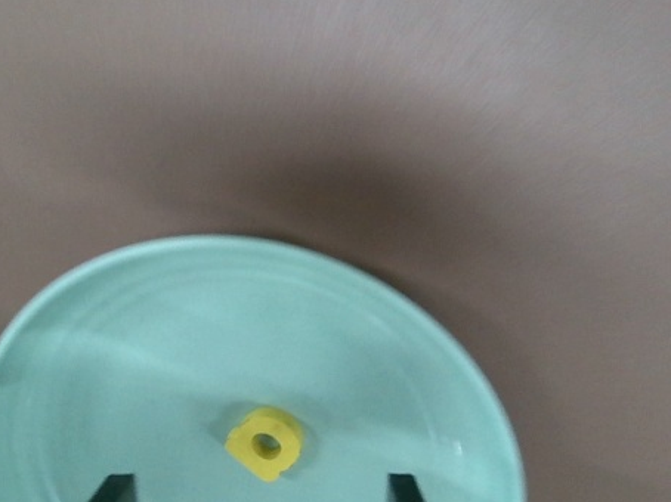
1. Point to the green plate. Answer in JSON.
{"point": [58, 363]}
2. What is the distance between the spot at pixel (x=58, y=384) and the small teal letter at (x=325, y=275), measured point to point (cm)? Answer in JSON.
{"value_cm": null}
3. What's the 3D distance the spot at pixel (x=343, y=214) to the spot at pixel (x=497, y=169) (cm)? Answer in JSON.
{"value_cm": 4.9}
